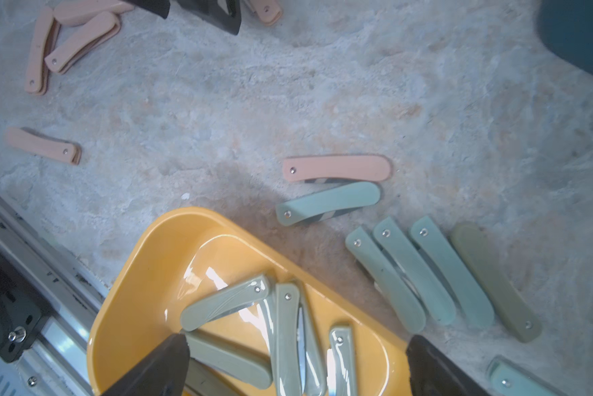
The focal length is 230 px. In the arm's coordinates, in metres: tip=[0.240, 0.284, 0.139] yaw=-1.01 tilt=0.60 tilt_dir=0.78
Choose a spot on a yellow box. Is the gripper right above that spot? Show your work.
Yellow box: pixel (138, 280)
Going straight down, the gripper lands at: (315, 285)
Error right in the image ≈ -0.144 m
Error up in the image ≈ 0.009 m
Image right, in the arm's axes = (cos(yaw), sin(yaw)) = (cos(-1.01), sin(-1.01)) = (0.532, -0.847)
Image up, in the arm's axes = (-sin(yaw), cos(yaw)) = (0.847, 0.532)
Move = error right · image right + error up · image up = -0.144 · (0.532, -0.847) + 0.009 · (0.847, 0.532) = (-0.069, 0.127) m
New position = tip + move = (0.240, 0.284) + (-0.069, 0.127) = (0.171, 0.411) m
Length of the move = √((-0.069)² + 0.127²) = 0.145 m
Lined up (within 0.02 m)? 0.145 ≥ 0.02, so no
